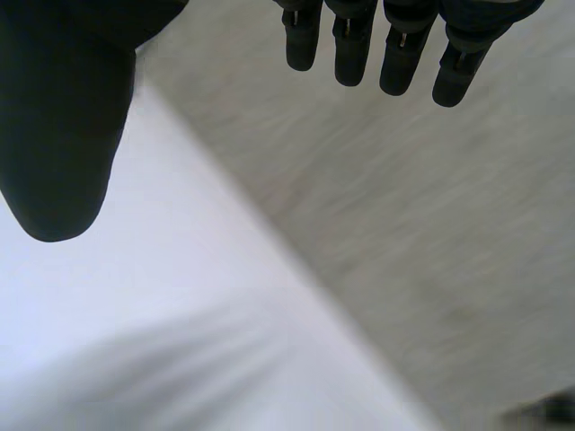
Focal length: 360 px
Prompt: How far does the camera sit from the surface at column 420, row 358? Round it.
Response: approximately 0.61 m

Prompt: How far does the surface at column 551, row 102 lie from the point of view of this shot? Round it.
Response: approximately 0.56 m

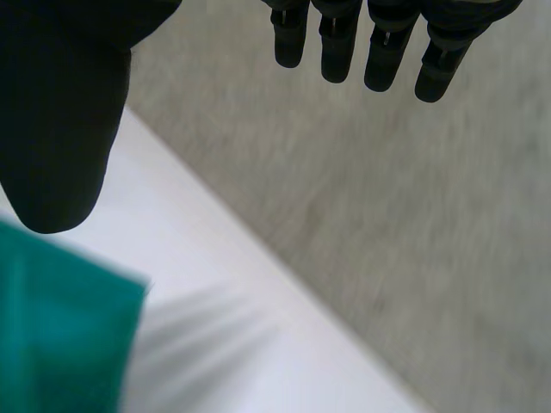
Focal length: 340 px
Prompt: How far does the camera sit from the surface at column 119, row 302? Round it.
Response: approximately 0.29 m

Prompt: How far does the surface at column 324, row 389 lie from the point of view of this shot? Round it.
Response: approximately 0.37 m

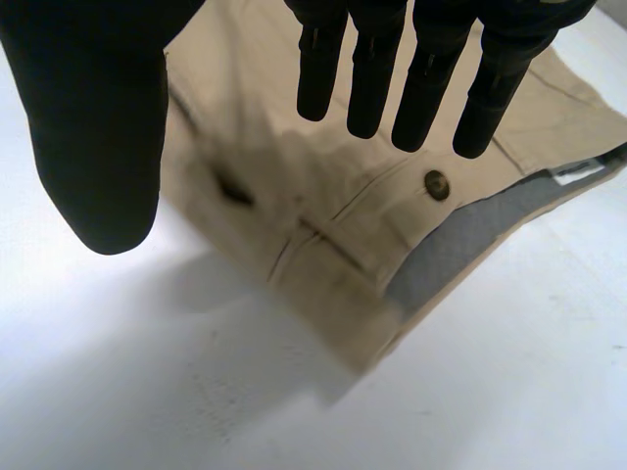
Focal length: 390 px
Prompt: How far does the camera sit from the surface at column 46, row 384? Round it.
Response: approximately 0.13 m

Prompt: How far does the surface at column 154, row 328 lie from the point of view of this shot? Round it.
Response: approximately 0.15 m

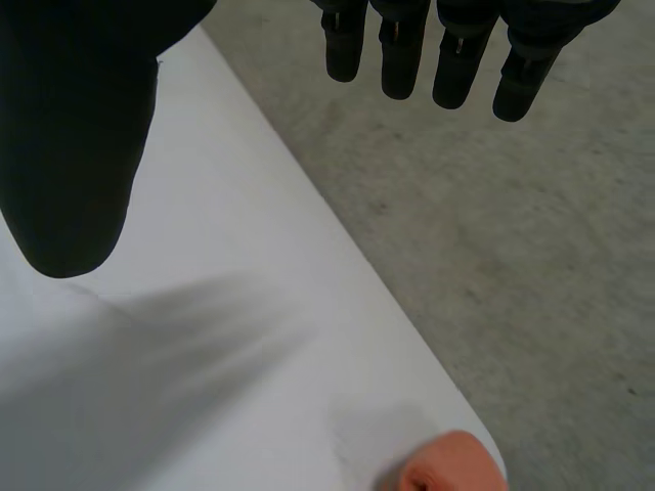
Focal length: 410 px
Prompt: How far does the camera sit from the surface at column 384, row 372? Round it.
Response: approximately 0.47 m

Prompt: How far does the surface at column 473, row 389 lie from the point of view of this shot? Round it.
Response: approximately 0.65 m

